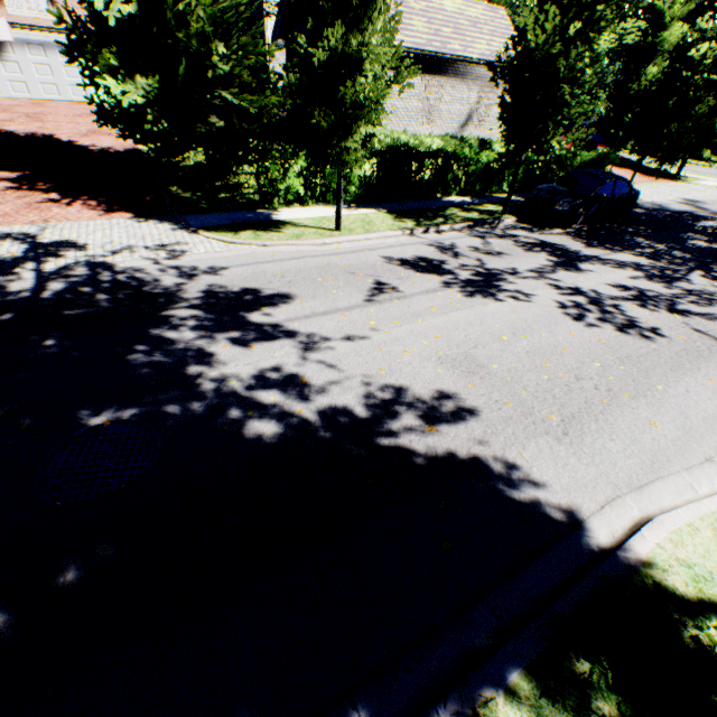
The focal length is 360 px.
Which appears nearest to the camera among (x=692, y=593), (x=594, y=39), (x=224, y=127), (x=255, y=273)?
(x=692, y=593)

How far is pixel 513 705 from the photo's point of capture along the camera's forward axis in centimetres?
252

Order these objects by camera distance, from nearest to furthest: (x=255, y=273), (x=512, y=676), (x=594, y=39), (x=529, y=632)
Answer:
(x=512, y=676) → (x=529, y=632) → (x=255, y=273) → (x=594, y=39)

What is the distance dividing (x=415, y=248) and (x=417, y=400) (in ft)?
20.9

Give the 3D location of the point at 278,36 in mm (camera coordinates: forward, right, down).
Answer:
(16141, -3606, -14501)

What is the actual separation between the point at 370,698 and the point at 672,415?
216 inches

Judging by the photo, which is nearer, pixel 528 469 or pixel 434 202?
pixel 528 469

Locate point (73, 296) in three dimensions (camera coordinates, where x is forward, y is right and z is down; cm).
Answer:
(663, -528, -115)

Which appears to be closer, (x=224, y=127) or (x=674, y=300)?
(x=674, y=300)

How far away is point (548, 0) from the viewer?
33.0 feet

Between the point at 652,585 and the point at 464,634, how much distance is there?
6.00ft

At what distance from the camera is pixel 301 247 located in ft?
31.3

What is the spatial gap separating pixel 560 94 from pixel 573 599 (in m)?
12.6

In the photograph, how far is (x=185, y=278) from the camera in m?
7.57

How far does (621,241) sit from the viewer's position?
12219mm

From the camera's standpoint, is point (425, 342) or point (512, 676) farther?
point (425, 342)

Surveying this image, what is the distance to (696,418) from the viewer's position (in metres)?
5.22

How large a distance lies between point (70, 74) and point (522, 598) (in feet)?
110

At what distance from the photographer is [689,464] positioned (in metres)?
4.51

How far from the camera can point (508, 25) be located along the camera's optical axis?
59.0ft

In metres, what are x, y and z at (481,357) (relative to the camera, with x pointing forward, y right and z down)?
(6.07, 2.08, -0.01)

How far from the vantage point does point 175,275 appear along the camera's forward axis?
7656mm

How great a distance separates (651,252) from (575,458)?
10685 mm
